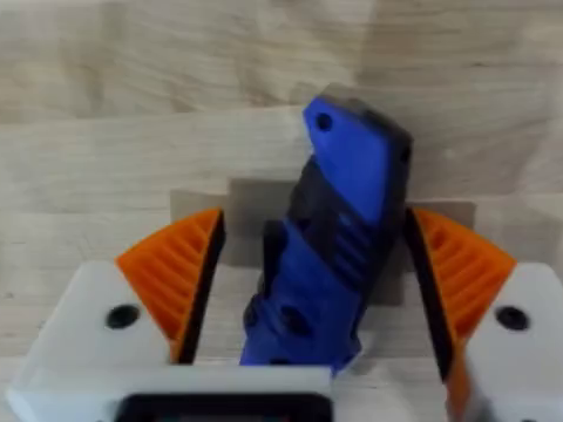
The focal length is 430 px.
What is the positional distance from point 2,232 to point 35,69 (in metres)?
0.092

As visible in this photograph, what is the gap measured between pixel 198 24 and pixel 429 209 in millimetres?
130

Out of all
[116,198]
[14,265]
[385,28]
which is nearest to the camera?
[385,28]

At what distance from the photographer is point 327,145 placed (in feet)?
0.522

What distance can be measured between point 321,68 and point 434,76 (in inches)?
1.85

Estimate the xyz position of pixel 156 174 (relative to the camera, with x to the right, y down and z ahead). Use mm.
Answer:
(-60, -18, 211)

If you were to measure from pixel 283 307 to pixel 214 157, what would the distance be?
7.6 cm

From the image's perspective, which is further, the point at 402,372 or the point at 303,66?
the point at 402,372

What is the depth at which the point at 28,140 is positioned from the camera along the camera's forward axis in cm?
21.5

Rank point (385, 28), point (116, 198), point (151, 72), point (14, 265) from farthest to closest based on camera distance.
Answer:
point (14, 265), point (116, 198), point (151, 72), point (385, 28)

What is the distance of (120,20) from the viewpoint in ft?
0.613

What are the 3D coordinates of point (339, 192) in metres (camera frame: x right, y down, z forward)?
(0.022, -0.007, 0.162)

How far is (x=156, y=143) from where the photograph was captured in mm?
205

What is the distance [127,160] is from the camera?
211 mm

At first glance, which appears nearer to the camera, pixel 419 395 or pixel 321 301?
pixel 321 301

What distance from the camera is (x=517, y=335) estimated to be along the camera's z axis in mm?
109

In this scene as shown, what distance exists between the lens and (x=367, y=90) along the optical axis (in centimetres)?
18.0

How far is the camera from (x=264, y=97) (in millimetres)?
189

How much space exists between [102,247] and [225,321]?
76mm

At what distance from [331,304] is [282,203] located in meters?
0.055

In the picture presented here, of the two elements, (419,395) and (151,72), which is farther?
(419,395)

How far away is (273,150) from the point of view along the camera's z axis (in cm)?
19.7

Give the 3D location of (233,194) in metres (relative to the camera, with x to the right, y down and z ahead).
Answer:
(-0.023, -0.008, 0.208)
